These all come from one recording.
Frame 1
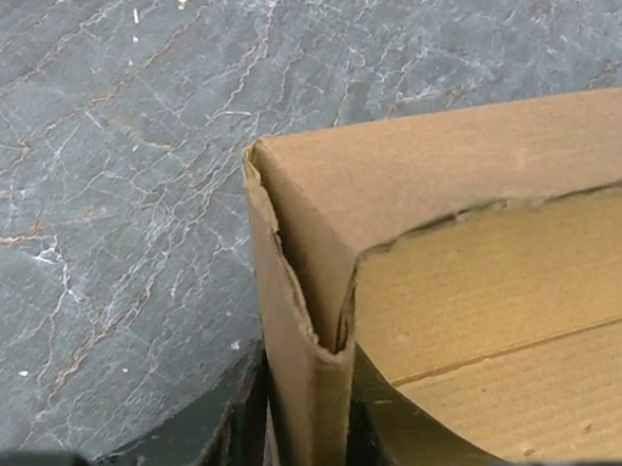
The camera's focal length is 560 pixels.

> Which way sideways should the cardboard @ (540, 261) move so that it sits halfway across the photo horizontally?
left
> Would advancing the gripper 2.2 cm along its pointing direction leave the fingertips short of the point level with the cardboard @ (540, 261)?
yes
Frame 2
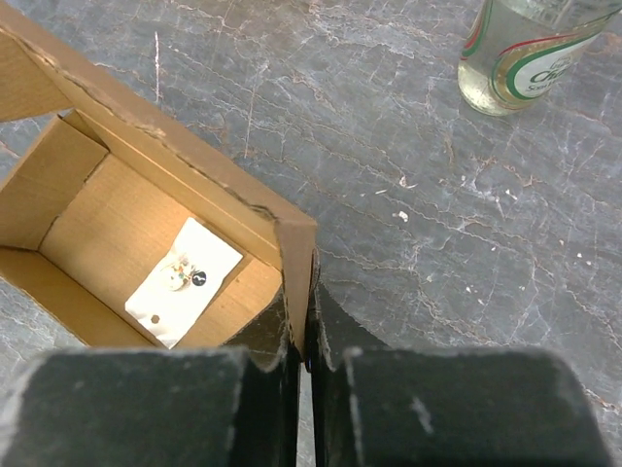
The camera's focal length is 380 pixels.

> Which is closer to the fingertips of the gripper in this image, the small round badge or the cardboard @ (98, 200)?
small round badge
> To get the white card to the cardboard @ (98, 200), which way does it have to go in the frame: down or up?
up
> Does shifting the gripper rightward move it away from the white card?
yes
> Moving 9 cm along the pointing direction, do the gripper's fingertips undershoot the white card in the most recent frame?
no
